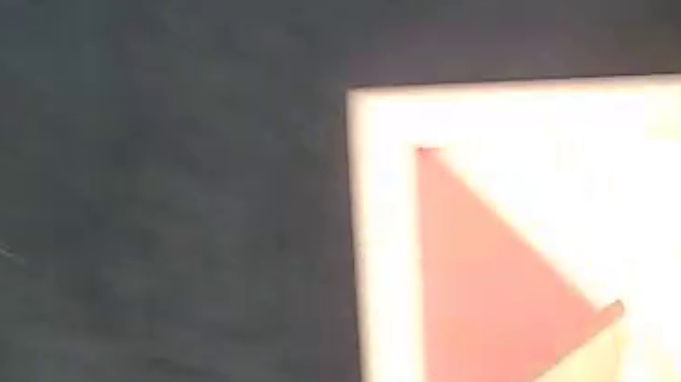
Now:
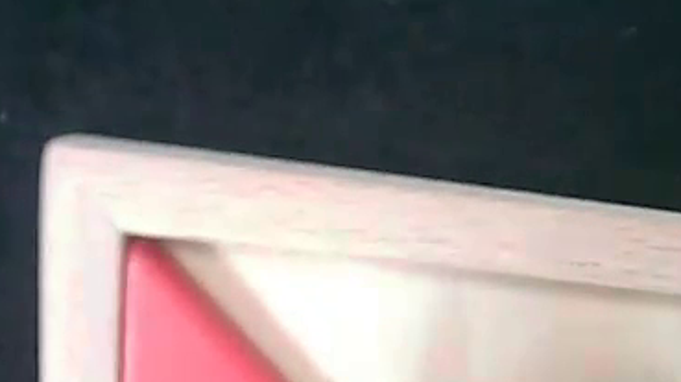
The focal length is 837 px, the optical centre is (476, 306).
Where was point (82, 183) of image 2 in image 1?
[378, 125]
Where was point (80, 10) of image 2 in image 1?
[366, 25]
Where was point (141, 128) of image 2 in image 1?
[403, 90]
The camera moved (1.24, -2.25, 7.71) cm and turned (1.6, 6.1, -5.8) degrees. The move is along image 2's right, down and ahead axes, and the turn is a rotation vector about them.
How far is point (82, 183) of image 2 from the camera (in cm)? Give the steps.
In image 1: (378, 125)
Lens distortion: small
Corrected for the turn = (378, 125) rotated by (-1.6, -6.1, 5.8) degrees = (305, 133)
Parallax in x = 305 - 82 = 223 px
Pixels from centre = 305 - 476 = -171 px
Depth = (focal length * move right - pixels from centre * move ahead) / parallax = (837 * 1.24 - (-171) * 7.71) / 223 = (1037.88 - (-1318.41)) / 223 = 2356.29 / 223 = 10.6 cm
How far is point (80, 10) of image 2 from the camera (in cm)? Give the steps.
In image 1: (366, 25)
Lens distortion: small
Corrected for the turn = (366, 25) rotated by (-1.6, -6.1, 5.8) degrees = (304, 32)
Parallax in x = 304 - 80 = 224 px
Pixels from centre = 304 - 476 = -172 px
Depth = (focal length * move right - pixels from centre * move ahead) / parallax = (837 * 1.24 - (-172) * 7.71) / 224 = (1037.88 - (-1326.12)) / 224 = 2364 / 224 = 10.6 cm
